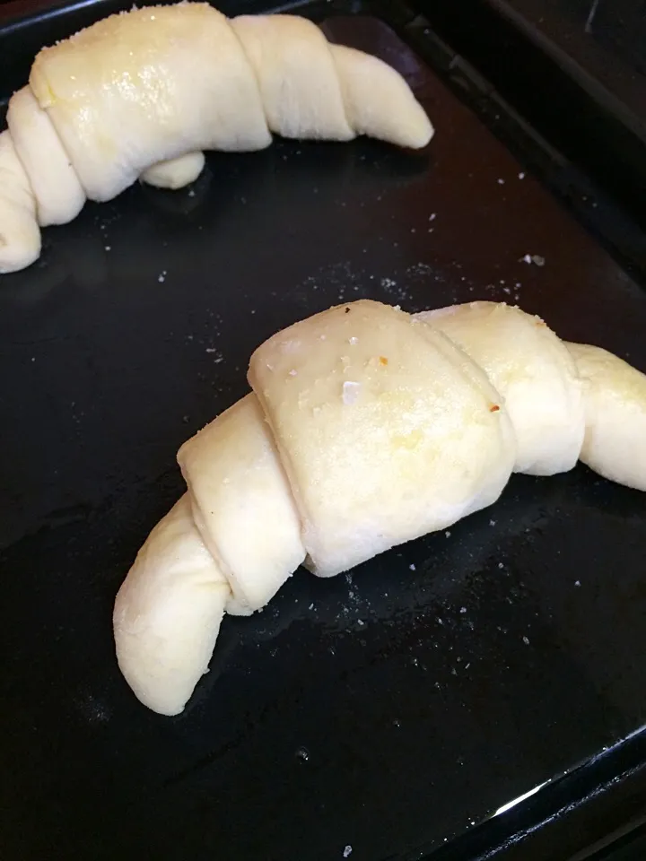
> Okay, the tapered dough tip at pixel [169, 614] versus the point at [154, 147]: which one's closer to the camera?
The tapered dough tip at pixel [169, 614], it seems.
> I want to know how far the unbaked dough roll at pixel [379, 430] is from the camera. No need to be exact.
280mm, roughly.
> What depth would a depth sensor at the camera report for the point at [231, 676]? No need to be exact.
About 299mm.
> Please tell me the depth of the point at [493, 717] as seen from the camera. No need to be exact.
The camera is 293mm from the point at [493, 717].
> Say the depth of the point at [399, 414]. No need to be exact.
The camera is 281mm from the point at [399, 414].
> What is the direct line distance between the tapered dough tip at pixel [169, 614] and the point at [154, 147]? No need to be exact.
roughly 156mm
> Calculate the distance from the point at [231, 676] to the unbaked dough roll at pixel [379, 430]. No need to be exact.
Just about 70mm.
